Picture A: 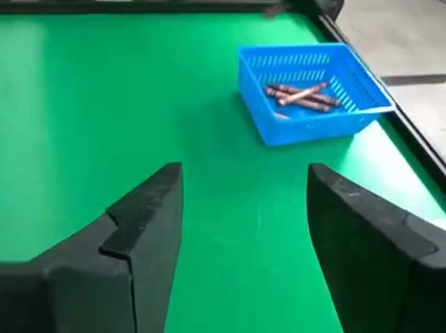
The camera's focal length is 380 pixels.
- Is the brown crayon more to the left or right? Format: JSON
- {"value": "right"}
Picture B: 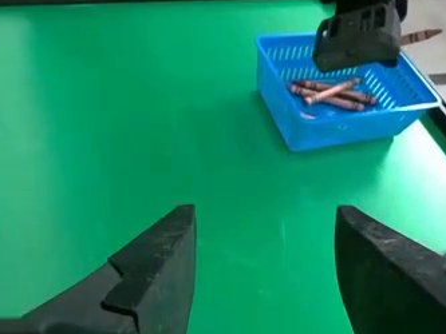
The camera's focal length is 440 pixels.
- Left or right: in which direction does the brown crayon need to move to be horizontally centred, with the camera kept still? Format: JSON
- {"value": "left"}
